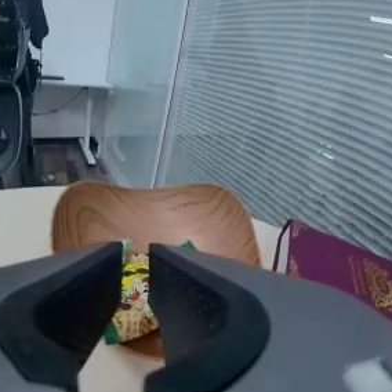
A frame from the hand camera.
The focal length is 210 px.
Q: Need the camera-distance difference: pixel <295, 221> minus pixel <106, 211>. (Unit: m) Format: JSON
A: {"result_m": 0.123}
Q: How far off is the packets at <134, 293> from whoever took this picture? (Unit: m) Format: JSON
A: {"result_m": 0.181}
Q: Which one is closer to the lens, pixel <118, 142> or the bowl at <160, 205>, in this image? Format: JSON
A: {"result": "bowl at <160, 205>"}
